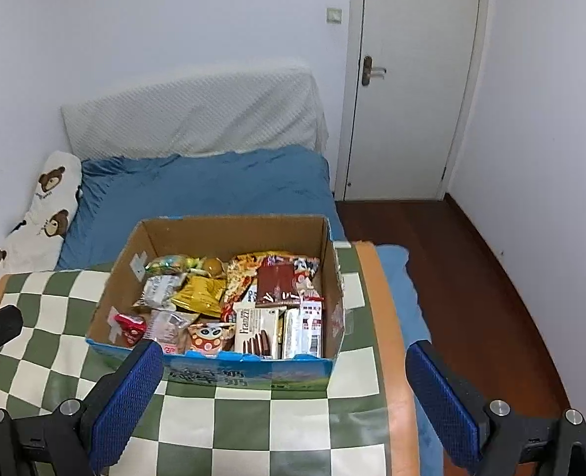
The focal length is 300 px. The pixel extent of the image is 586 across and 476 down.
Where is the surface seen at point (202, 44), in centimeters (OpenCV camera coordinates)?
(-46.9, -104.0, 133.5)

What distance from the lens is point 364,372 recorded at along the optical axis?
15.49 inches

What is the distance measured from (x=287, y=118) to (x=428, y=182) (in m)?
1.191

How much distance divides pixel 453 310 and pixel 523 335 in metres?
0.504

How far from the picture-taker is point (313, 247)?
525 mm

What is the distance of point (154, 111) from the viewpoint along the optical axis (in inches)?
57.95

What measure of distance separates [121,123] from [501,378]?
8.048 feet

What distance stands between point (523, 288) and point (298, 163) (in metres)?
1.489

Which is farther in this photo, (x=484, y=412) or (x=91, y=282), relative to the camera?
(x=91, y=282)

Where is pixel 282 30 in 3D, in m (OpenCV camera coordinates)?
(-0.046, -1.104, 1.345)

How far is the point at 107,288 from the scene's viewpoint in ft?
1.271

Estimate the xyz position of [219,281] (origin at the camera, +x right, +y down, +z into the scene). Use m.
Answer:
(-0.123, 0.072, 0.494)

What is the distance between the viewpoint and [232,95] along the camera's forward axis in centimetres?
149.6

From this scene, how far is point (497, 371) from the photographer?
1155mm

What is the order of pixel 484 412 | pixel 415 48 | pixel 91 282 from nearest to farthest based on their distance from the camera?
pixel 484 412 → pixel 91 282 → pixel 415 48

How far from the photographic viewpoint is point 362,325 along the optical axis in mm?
446

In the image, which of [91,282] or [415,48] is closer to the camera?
[91,282]

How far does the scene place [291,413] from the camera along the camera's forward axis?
357 mm

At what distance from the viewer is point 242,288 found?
1.536 ft

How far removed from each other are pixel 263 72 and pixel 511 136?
146.0 centimetres

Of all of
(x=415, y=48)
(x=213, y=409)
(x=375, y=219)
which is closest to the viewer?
(x=213, y=409)

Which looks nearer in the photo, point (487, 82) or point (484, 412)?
point (484, 412)

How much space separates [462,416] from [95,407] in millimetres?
105
